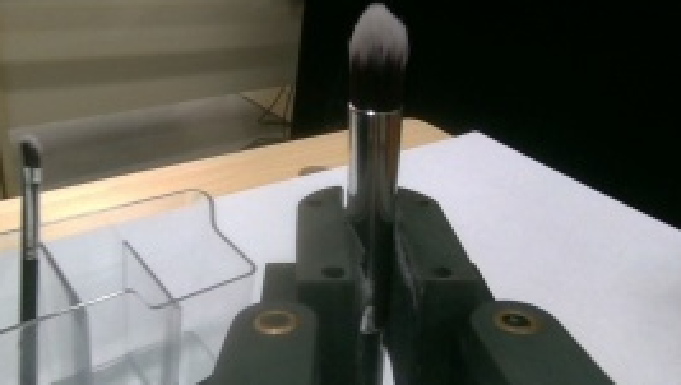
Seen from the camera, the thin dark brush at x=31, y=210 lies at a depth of 23.5 centimetres.
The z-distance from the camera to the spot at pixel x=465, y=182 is 59.5 centimetres.
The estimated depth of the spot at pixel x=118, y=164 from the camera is 177.5 centimetres.
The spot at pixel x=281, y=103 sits 222.2 centimetres from the camera.
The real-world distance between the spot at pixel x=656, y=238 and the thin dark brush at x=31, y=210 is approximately 55.4 centimetres.
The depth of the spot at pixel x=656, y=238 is 56.1 centimetres.
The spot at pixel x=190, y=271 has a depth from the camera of 29.7 centimetres.
